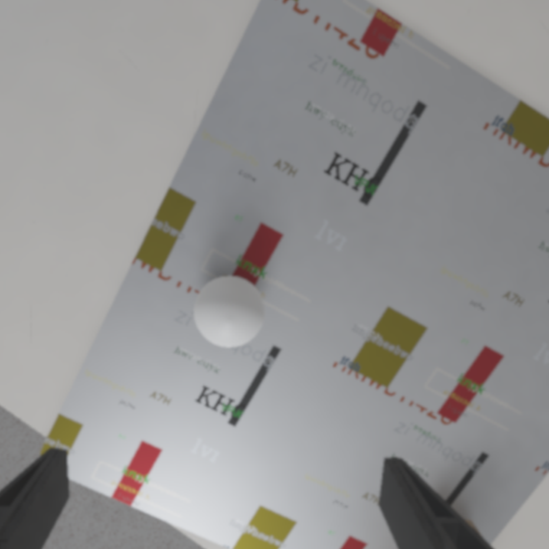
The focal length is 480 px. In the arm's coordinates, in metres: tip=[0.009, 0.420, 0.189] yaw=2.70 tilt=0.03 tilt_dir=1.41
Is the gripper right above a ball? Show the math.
Ball: pixel (229, 311)
Going straight down, the gripper lands at: (228, 338)
Offset right in the image: about 0.000 m
Offset up in the image: about 0.016 m
Image right, in the arm's axes = (cos(yaw), sin(yaw)) = (cos(2.70), sin(2.70)) = (-0.904, 0.427)
Image up, in the arm's axes = (-sin(yaw), cos(yaw)) = (-0.427, -0.904)
Move = offset right * image right + offset up * image up = 0.000 * (-0.904, 0.427) + 0.016 * (-0.427, -0.904) = (-0.007, -0.014) m
New position = tip + move = (0.009, 0.420) + (-0.007, -0.014) = (0.002, 0.406) m
Length of the move = sqrt((-0.007)^2 + (-0.014)^2) = 0.016 m
Lined up (within 0.02 m)? 0.016 < 0.02, so yes
